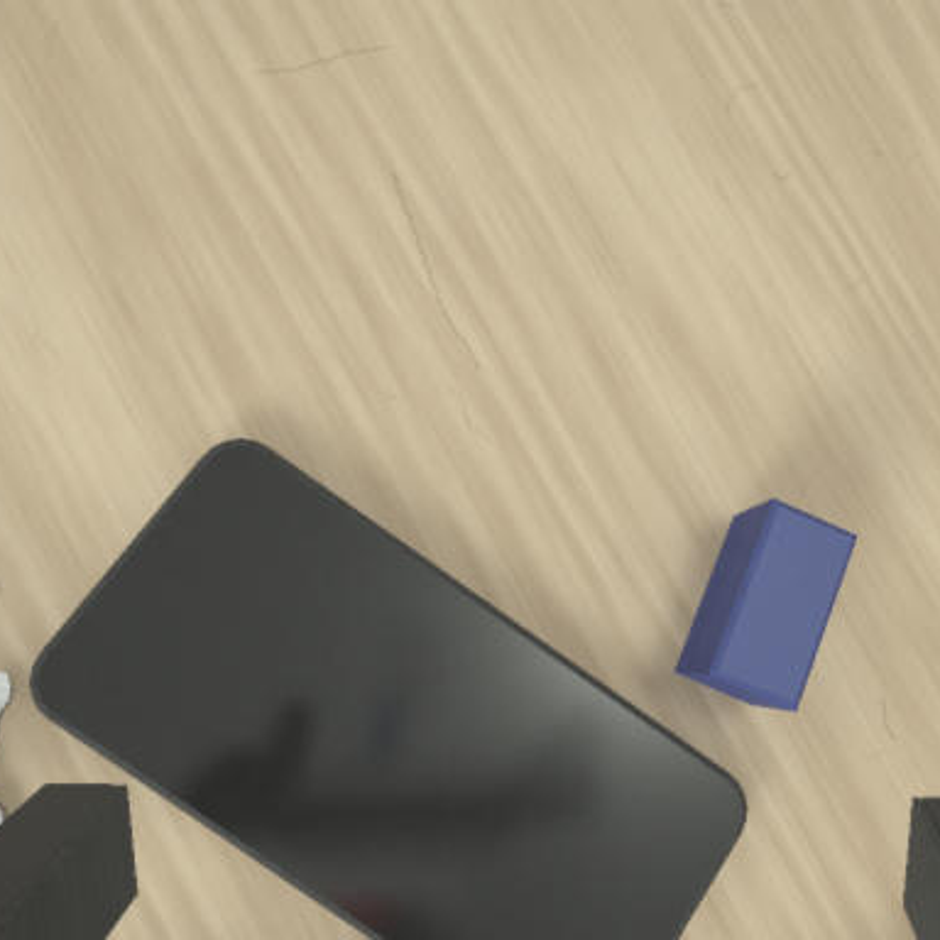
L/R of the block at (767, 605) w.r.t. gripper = right
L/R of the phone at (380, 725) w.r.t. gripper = left
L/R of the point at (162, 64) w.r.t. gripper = left
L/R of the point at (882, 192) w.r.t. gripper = right
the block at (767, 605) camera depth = 8.9 inches
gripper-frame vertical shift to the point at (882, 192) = 3.2 inches up
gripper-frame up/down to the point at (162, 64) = 4.4 inches up
